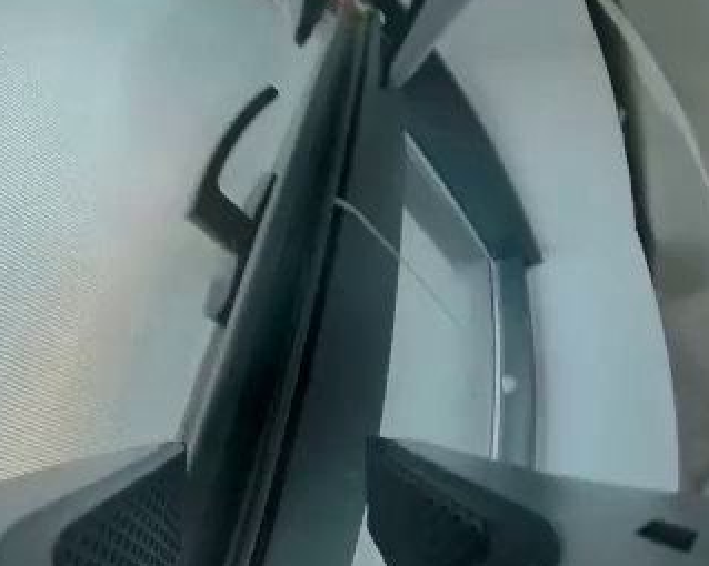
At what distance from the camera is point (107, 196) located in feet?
0.531

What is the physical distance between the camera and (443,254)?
0.731 metres

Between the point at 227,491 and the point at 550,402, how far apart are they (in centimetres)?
77.3

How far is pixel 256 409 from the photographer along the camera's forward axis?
0.451 ft

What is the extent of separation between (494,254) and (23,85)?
0.942 metres

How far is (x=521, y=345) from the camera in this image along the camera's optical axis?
2.536 ft

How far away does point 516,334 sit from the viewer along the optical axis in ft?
2.596

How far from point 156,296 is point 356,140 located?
17.9cm

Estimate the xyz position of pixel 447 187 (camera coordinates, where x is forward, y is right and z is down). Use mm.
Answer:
(711, 201, -201)

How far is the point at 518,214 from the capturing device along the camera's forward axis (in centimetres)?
75.7

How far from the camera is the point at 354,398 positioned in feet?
0.642

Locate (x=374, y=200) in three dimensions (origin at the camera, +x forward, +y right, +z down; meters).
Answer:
(0.251, 0.016, -0.061)

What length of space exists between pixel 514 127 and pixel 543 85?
0.097 m

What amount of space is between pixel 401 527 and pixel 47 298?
190 millimetres

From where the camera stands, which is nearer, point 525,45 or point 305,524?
point 305,524

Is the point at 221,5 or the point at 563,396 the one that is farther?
the point at 563,396

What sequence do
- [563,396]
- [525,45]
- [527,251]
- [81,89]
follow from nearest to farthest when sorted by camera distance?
[81,89]
[525,45]
[563,396]
[527,251]

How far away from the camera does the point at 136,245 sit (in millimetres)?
172

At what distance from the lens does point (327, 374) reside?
0.175 m

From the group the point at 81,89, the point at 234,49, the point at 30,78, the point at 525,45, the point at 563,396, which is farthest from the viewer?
the point at 563,396

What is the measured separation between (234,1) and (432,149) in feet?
1.421

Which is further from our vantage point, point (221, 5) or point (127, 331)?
point (221, 5)

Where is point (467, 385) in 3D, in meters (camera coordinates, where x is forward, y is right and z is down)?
(0.681, 0.237, 0.206)
